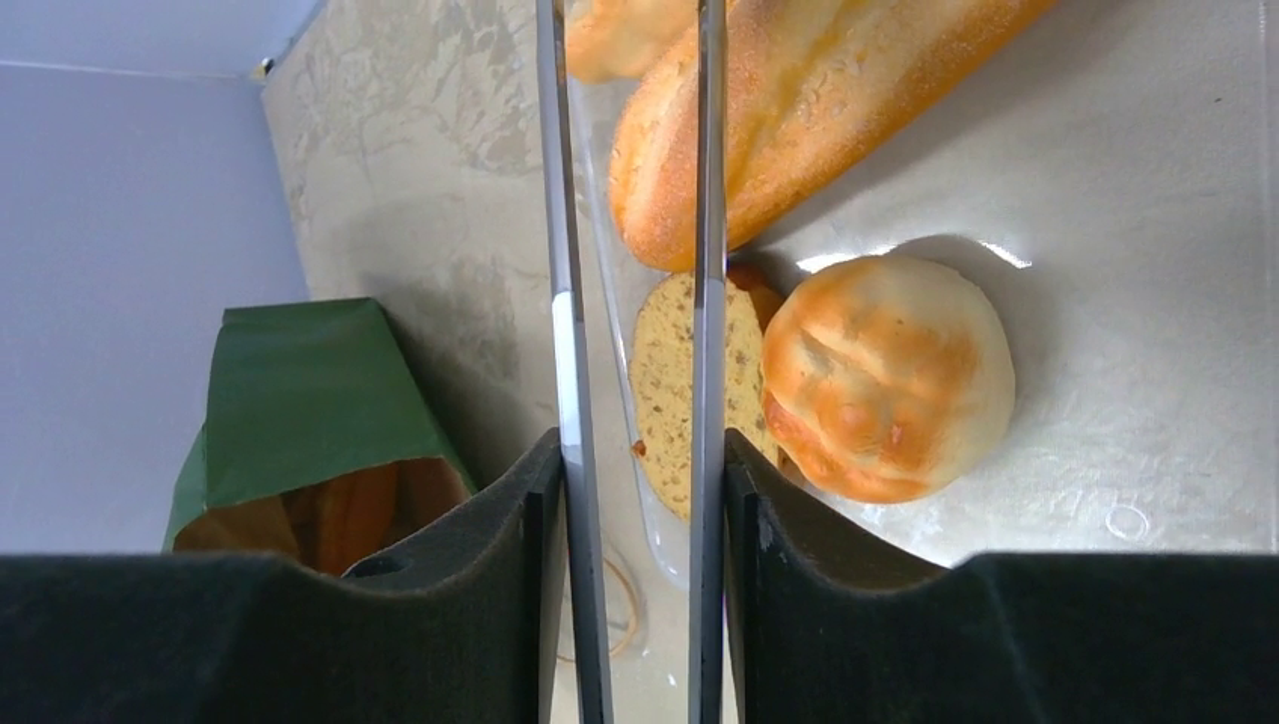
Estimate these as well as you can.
Scanning the photo from its right edge to its left, does the centre come after or before the oblong loaf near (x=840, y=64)? Answer in JSON.
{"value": "after"}
If the items were listed from top to bottom as they appear in the image, would the oblong loaf come before the bun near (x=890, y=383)? Answer in JSON.
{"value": "yes"}
